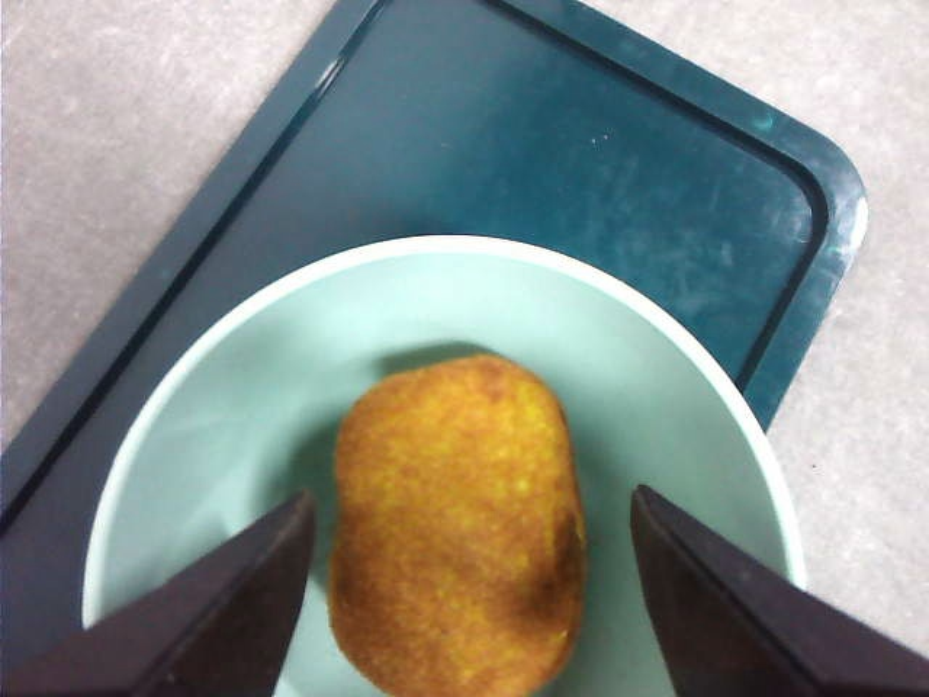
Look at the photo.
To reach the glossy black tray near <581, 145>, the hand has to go right.
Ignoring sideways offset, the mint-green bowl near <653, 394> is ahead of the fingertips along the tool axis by 1.7 centimetres.
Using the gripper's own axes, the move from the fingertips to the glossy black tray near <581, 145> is 3.0 centimetres to the right, 5.9 centimetres up and 9.6 centimetres forward.
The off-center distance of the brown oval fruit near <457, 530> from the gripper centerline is 0.4 centimetres to the left.
